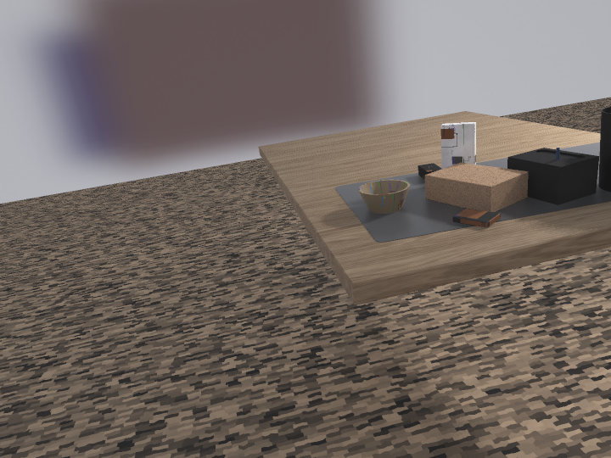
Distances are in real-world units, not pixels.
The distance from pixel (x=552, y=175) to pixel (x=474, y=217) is 5.4in.
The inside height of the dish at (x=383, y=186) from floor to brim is 1.2in.
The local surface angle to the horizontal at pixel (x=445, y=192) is 90 degrees.
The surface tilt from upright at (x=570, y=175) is 0 degrees.
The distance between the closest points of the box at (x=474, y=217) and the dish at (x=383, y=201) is 3.6in.
